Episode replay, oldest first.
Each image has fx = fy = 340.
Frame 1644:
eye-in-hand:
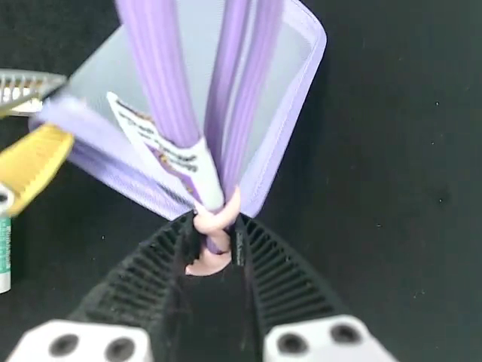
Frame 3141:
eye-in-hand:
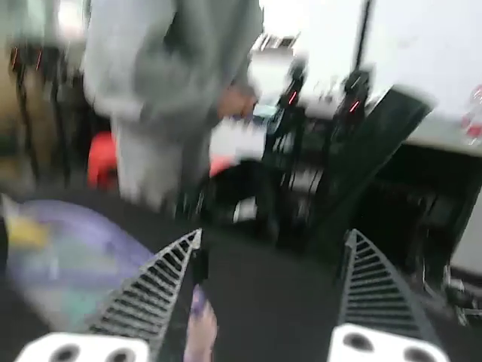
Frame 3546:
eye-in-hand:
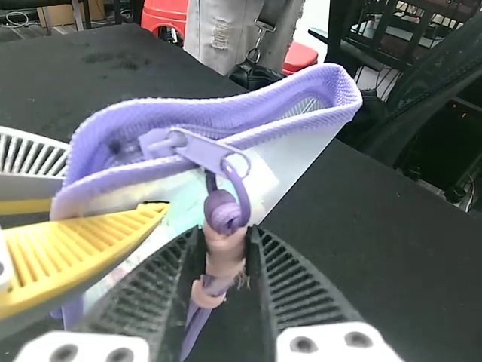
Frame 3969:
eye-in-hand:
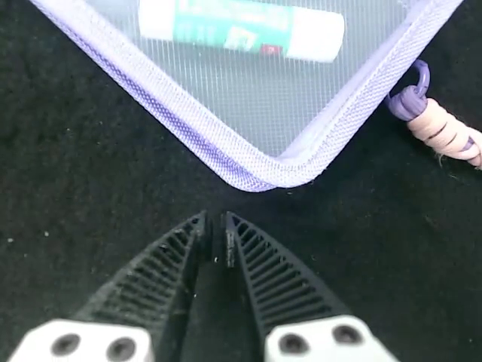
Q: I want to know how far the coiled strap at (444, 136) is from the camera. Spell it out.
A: Eighteen centimetres
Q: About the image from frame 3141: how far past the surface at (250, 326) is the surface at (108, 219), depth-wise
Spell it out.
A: Seventeen centimetres
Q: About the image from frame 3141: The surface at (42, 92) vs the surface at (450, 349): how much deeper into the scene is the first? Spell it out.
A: One hundred eighty-one centimetres
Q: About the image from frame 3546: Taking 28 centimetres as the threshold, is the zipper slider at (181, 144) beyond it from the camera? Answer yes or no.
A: No
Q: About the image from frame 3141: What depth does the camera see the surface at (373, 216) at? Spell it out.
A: One hundred seventy centimetres
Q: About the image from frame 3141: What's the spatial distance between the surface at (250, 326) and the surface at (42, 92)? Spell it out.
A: Two hundred thirty-one centimetres
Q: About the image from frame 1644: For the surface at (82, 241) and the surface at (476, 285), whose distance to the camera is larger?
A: The surface at (476, 285)
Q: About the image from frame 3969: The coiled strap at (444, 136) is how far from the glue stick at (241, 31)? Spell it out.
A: Twelve centimetres
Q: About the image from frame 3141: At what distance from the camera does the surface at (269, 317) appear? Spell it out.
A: Forty-one centimetres
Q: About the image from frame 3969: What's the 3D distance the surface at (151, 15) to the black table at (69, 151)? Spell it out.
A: Seven centimetres
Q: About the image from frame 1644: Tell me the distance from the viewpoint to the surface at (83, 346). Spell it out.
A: Seven centimetres
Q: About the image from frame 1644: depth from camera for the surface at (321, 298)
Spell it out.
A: Nine centimetres
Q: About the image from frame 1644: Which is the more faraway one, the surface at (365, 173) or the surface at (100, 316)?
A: The surface at (365, 173)
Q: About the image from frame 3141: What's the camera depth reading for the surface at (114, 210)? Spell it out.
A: Fifty-nine centimetres
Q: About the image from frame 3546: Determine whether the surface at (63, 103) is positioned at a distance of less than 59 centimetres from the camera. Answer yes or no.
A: Yes
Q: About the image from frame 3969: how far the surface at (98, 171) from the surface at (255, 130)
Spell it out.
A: Eight centimetres
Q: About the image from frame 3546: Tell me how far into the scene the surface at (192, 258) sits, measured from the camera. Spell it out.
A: Eleven centimetres
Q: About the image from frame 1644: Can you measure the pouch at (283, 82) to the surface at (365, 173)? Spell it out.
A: Eleven centimetres
